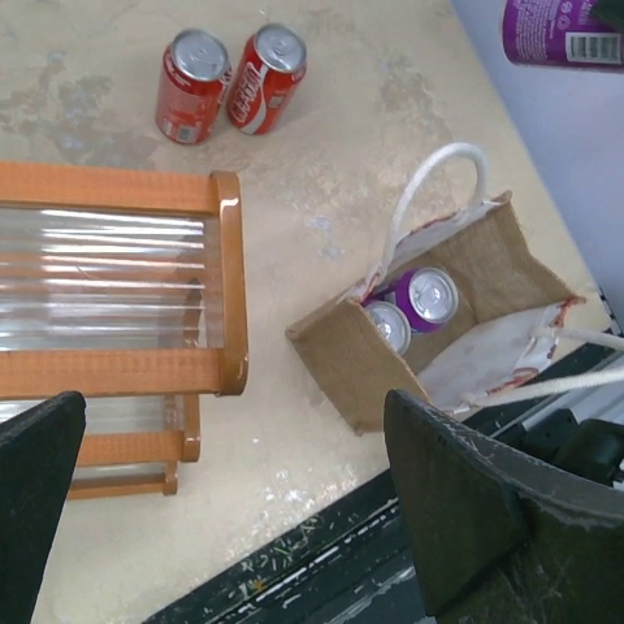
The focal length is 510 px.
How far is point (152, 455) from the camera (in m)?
0.340
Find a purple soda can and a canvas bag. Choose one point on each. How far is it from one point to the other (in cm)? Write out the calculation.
Purple soda can: at (424, 293), depth ≈ 47.8 cm
Canvas bag: at (469, 364), depth ≈ 53.5 cm
Difference across the image ≈ 9.9 cm
Depth difference = 53.5 − 47.8 = 5.7 cm
Straight-line distance = √(difference across the image² + depth difference²) = √(9.9² + 5.7²) = 11.4 cm
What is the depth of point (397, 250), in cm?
48.9
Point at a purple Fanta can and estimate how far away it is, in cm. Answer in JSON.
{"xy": [557, 33], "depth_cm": 29.4}
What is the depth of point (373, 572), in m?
0.527
